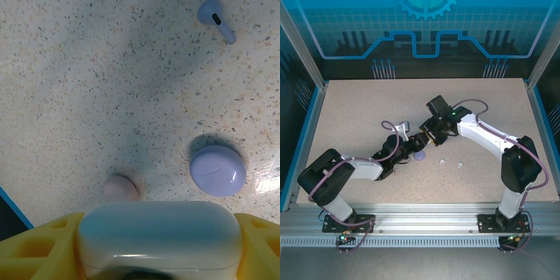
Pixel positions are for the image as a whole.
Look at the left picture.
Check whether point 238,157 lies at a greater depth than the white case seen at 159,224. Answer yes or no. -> Yes
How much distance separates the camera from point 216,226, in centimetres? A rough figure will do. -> 7 cm
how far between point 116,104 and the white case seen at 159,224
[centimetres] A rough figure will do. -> 18 cm
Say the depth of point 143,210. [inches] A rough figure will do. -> 3 in
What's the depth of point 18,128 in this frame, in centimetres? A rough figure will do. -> 38 cm
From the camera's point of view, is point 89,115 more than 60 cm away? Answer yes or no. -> No
